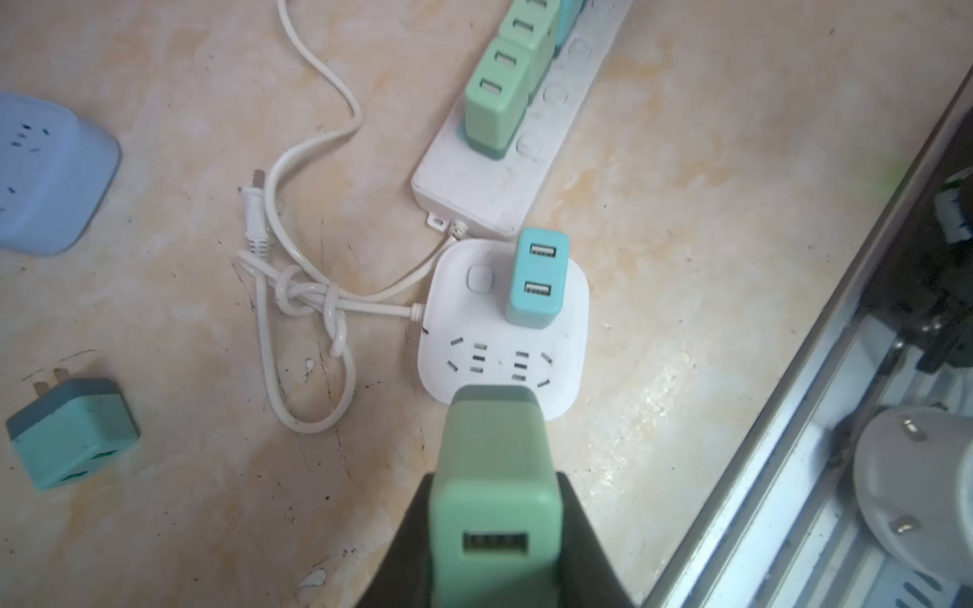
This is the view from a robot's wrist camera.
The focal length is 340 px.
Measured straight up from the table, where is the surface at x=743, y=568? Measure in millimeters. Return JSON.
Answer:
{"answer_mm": 0}
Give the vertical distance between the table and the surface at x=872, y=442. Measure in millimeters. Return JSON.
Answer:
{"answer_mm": 20}
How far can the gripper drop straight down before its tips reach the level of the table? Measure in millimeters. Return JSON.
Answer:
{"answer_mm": 130}
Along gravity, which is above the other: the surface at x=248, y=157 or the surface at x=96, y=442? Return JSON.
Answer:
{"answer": "surface at x=96, y=442"}
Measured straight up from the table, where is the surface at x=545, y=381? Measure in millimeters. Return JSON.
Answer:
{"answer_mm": 29}
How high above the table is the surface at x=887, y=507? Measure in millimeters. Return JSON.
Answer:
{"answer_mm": 25}
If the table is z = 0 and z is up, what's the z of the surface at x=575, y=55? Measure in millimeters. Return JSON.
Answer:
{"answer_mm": 31}
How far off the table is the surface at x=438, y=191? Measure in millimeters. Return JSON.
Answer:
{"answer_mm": 30}
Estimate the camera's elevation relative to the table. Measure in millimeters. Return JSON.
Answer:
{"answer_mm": 233}
